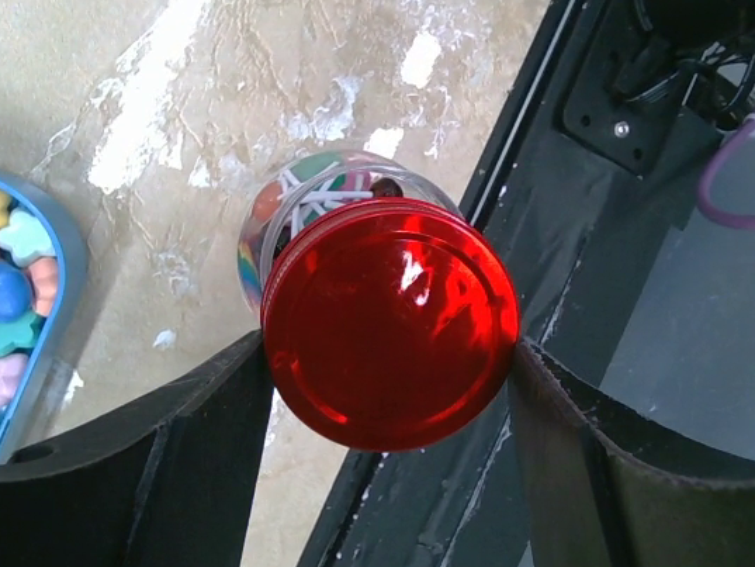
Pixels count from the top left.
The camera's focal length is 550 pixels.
the red lid at <385, 322> camera range (centimeters) = 13
the red lid at <385, 322> width across (centimeters) = 6
